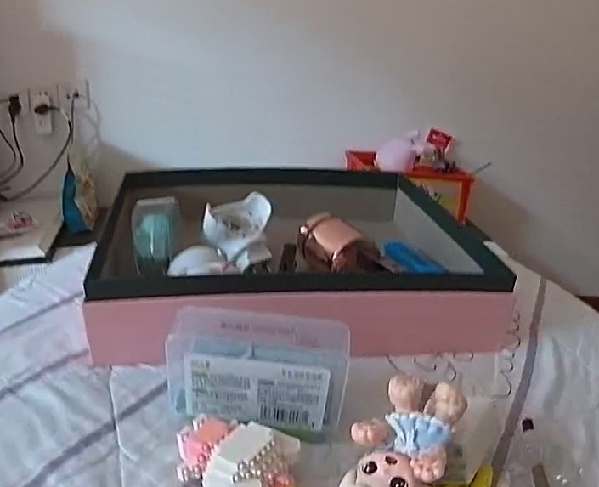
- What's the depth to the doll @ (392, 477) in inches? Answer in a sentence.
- As far as I can tell, the doll @ (392, 477) is 8.0 in from the camera.
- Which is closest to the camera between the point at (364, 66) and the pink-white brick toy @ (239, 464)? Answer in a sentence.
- Between the point at (364, 66) and the pink-white brick toy @ (239, 464), the one that comes first in depth is the pink-white brick toy @ (239, 464).
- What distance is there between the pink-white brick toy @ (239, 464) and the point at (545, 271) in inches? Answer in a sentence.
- A string stretched from the pink-white brick toy @ (239, 464) to the point at (545, 271) would measure 78.4 in.
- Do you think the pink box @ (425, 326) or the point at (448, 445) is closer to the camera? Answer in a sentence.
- In the depth comparison of the pink box @ (425, 326) and the point at (448, 445), the closer one is the point at (448, 445).
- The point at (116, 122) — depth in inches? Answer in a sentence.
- The estimated depth of the point at (116, 122) from the camera is 55.7 in.
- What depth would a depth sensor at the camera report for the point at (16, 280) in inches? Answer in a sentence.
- The camera sees the point at (16, 280) at a depth of 44.0 in.
